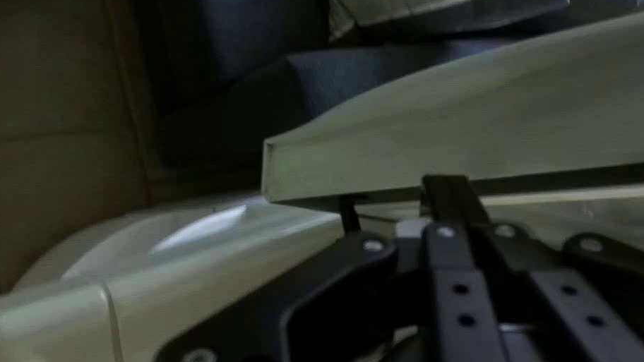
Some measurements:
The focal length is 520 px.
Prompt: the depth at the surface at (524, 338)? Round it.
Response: 9 centimeters

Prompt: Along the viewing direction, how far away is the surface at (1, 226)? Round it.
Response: 105 centimeters

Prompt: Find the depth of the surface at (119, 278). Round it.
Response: 27 centimeters

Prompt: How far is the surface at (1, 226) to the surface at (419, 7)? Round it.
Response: 89 centimeters

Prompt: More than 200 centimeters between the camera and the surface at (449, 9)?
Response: no

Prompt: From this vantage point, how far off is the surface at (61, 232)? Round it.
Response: 111 centimeters

